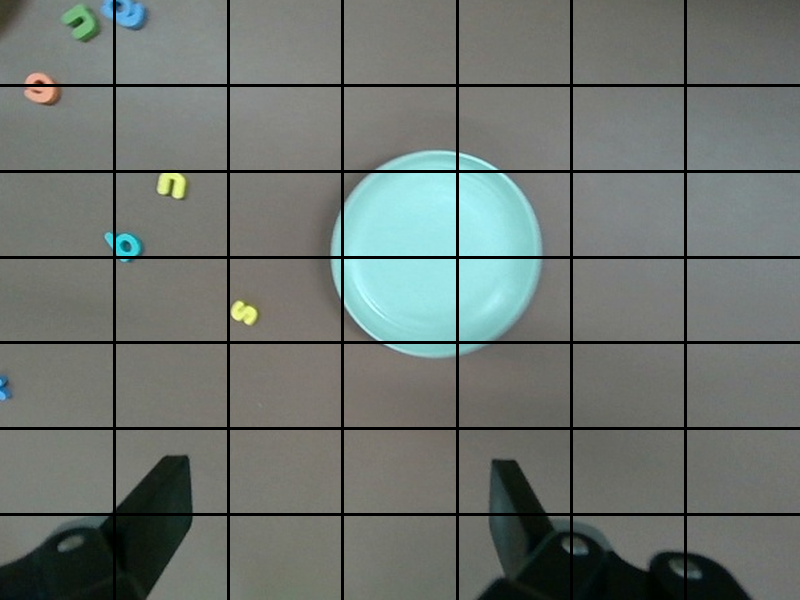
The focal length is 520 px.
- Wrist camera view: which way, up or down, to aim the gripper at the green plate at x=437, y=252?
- The gripper should go up.
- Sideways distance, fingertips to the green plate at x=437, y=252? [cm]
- Estimate: 7.2cm to the right.
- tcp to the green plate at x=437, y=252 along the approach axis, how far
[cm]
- Around 35.2cm forward.
